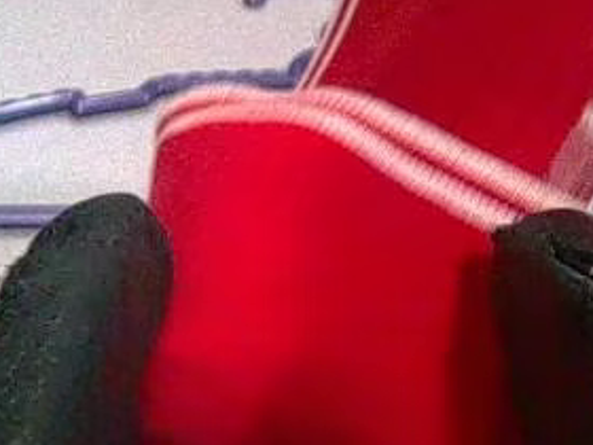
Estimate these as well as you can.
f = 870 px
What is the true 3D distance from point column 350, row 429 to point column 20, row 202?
About 174 millimetres, straight-line.
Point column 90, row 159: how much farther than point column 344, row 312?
Depth difference is 161 millimetres.
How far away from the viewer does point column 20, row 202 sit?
It's roughly 249 millimetres from the lens.
